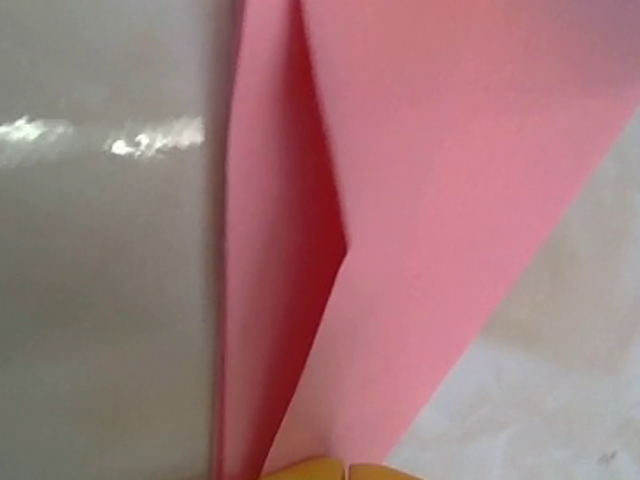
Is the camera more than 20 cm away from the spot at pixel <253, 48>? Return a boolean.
False
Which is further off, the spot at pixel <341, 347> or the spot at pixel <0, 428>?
The spot at pixel <341, 347>.
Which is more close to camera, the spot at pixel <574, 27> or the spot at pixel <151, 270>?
The spot at pixel <151, 270>.
